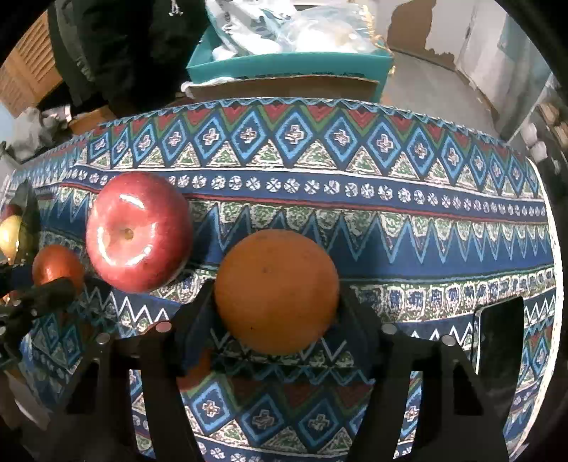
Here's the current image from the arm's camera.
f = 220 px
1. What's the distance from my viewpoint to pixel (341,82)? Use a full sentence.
From where the picture was taken, pixel (341,82) is about 29.7cm away.
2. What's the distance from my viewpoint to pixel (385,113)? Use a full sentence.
From where the picture was taken, pixel (385,113) is about 15.0cm away.
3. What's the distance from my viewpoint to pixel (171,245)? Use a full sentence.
From where the picture was taken, pixel (171,245) is about 10.5cm away.
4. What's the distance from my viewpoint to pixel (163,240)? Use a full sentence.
From where the picture was taken, pixel (163,240) is about 10.1cm away.
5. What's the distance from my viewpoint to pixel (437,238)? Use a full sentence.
From where the picture was taken, pixel (437,238) is about 13.3cm away.
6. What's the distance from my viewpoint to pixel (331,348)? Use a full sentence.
From where the picture was taken, pixel (331,348) is about 12.1cm away.
